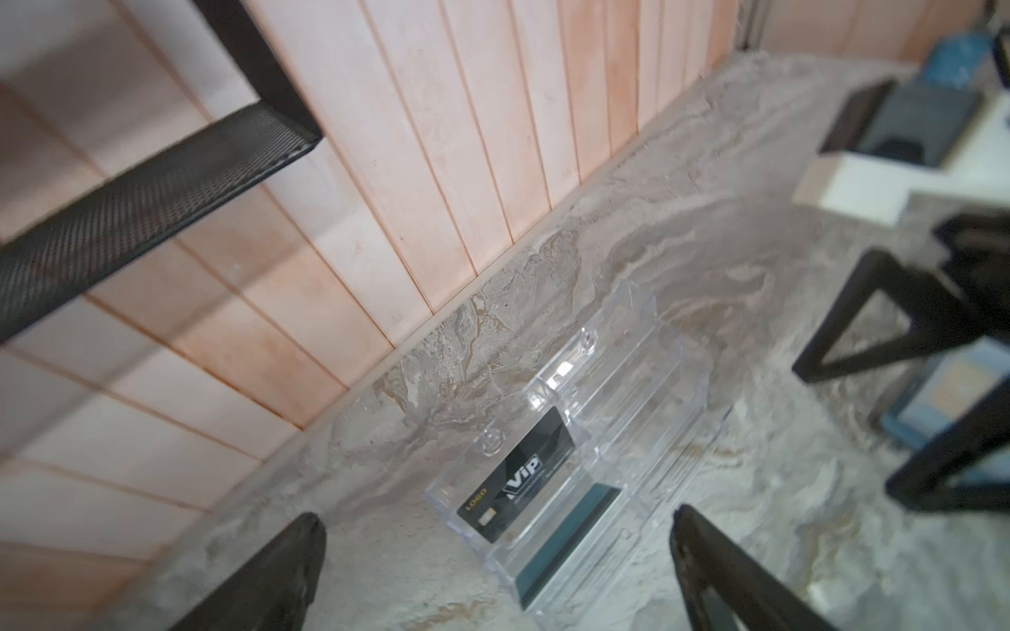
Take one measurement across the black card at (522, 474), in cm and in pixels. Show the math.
True span ≈ 8.4 cm
Edges: (474, 528), (566, 427)
Apparent span = √((566 - 474)² + (528 - 427)²) = 137 px
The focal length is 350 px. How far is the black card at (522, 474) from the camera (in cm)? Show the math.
Depth = focal length · true span / apparent span = 350 · 8.4 / 137 = 21.5 cm
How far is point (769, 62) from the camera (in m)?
0.551
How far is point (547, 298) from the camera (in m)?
0.405
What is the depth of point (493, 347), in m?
0.386
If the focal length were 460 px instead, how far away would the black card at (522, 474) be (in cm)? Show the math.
Depth = focal length · true span / apparent span = 460 · 8.4 / 137 = 28.2 cm
